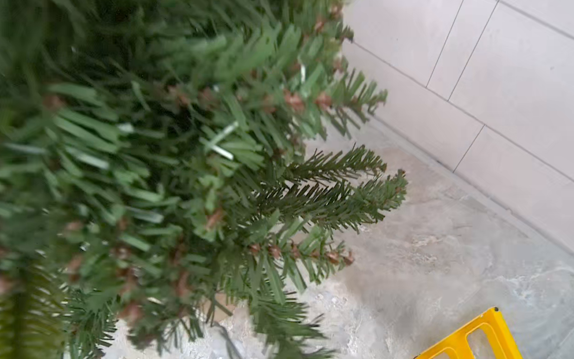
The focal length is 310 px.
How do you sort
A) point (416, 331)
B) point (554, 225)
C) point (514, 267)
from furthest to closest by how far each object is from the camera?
point (554, 225), point (514, 267), point (416, 331)

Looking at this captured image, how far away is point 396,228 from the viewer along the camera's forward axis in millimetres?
403

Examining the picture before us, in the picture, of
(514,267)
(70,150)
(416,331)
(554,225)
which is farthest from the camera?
(554,225)

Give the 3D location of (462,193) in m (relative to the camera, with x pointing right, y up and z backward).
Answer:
(0.263, -0.020, -0.439)

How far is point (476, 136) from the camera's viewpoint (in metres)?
0.44

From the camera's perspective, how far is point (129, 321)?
0.08 m

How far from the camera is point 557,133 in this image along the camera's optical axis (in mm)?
356

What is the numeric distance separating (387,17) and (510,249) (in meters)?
0.35

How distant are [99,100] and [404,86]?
0.49 meters

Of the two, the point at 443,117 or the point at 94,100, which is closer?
the point at 94,100

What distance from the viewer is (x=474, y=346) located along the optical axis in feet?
1.01

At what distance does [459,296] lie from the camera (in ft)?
1.13

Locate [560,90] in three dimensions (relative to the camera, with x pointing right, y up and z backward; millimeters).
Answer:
(314, 94, -337)

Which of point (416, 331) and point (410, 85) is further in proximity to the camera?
point (410, 85)

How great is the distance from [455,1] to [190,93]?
16.69 inches

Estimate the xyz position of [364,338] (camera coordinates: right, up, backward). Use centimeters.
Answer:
(8.5, -16.3, -31.6)

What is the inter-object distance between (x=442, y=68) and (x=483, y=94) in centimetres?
6.4

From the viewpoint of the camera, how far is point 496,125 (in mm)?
407

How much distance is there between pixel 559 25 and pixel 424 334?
0.34 metres

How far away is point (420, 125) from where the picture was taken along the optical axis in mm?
499

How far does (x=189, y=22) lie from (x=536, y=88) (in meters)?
0.43

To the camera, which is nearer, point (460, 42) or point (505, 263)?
point (505, 263)

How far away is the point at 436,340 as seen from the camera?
31.3 centimetres
